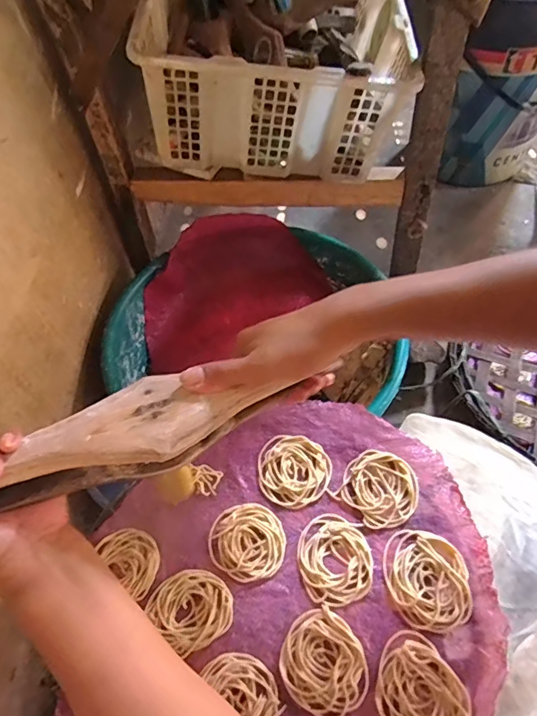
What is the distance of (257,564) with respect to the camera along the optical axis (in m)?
0.446

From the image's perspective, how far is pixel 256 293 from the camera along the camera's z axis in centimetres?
84.0

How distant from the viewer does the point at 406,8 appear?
711 mm

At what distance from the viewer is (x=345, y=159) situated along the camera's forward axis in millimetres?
704

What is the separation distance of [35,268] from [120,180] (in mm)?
241

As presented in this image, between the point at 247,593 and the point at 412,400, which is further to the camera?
the point at 412,400

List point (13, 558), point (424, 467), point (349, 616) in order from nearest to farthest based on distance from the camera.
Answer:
point (13, 558)
point (349, 616)
point (424, 467)

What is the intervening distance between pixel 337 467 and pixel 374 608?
13.0 cm

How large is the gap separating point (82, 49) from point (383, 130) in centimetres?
40.5

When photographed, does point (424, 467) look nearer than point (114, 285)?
Yes

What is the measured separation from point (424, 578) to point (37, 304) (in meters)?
0.533

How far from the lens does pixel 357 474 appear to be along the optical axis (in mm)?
481

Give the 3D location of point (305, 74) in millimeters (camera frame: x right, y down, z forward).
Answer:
(45, -340, 582)

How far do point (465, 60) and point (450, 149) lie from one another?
195mm

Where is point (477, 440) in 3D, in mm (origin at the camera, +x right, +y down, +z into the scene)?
(288, 113, 671)

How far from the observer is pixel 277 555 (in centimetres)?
44.8

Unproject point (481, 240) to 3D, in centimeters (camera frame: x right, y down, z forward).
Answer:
(45.5, -25.2, 103.7)

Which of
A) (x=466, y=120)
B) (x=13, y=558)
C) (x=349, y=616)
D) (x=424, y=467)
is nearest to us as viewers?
(x=13, y=558)

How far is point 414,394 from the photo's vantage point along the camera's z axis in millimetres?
819

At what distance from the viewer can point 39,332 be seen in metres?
0.613

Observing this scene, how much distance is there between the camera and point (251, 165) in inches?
28.24

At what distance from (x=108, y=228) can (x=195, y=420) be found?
1.875ft

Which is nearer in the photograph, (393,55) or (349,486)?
(349,486)
